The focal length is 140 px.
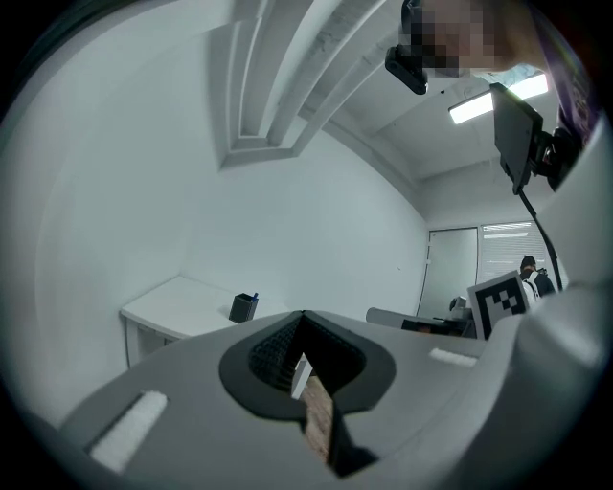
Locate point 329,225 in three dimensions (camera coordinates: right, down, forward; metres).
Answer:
(0.210, -0.164, 1.279)

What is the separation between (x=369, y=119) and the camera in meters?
1.70

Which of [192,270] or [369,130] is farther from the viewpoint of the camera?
[369,130]

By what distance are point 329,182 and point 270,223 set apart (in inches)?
27.65

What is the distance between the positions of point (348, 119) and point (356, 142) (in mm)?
400

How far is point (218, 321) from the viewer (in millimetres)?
514

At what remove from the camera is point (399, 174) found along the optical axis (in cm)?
214.8

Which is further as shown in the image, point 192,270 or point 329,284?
point 329,284

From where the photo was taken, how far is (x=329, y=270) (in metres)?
1.26

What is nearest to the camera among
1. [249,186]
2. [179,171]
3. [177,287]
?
[179,171]

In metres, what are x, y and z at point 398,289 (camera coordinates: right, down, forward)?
(1.245, 0.621, 1.708)

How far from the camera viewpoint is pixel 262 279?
1.02m

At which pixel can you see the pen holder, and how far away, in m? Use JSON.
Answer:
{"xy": [243, 307], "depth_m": 0.571}

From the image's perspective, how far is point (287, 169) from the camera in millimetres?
1137

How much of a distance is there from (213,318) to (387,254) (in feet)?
5.81

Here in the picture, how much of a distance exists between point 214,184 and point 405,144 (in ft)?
9.56

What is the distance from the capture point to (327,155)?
1.31 m

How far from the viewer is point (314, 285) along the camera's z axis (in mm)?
1189
